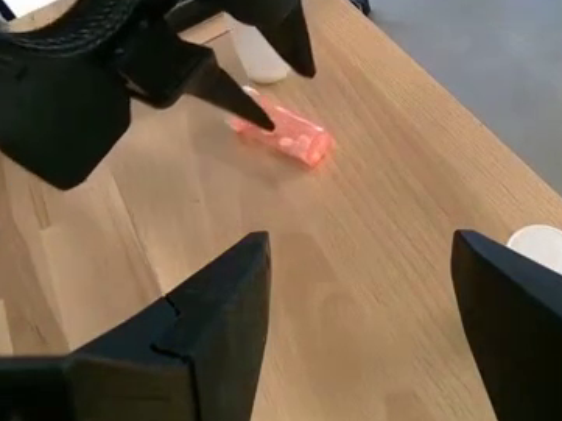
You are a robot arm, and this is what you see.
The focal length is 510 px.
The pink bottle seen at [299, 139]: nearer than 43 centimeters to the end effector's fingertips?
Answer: yes
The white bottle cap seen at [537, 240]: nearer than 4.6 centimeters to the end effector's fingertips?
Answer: no
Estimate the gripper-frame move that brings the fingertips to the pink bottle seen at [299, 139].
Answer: 2.4 centimeters to the left, 3.6 centimeters down and 18.8 centimeters forward
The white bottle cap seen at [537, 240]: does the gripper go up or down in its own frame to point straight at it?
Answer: down
